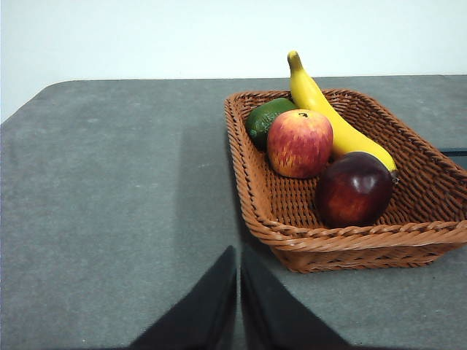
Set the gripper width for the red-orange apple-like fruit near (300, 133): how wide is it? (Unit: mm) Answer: 67 mm
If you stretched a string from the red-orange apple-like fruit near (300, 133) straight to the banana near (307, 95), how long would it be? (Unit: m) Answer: 0.103 m
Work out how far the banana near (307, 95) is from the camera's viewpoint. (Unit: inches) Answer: 16.2 in
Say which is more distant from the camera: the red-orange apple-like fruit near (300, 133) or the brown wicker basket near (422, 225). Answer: the red-orange apple-like fruit
